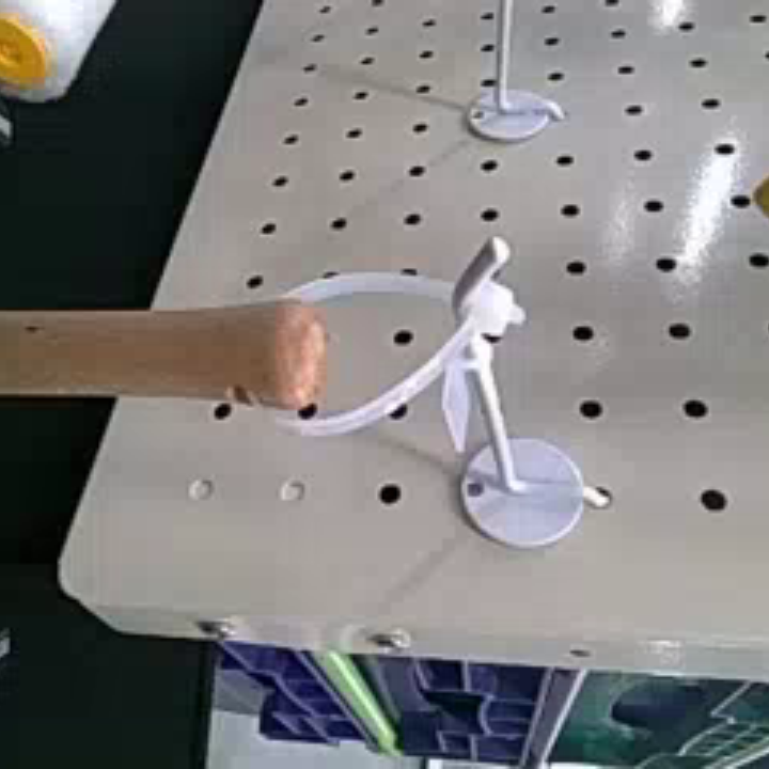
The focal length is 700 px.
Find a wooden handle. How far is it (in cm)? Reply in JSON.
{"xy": [229, 354], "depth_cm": 12.2}
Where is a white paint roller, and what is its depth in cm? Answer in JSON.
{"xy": [30, 36], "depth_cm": 23.0}
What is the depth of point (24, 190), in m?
0.362
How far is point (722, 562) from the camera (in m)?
0.174
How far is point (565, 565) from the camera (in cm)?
18.0
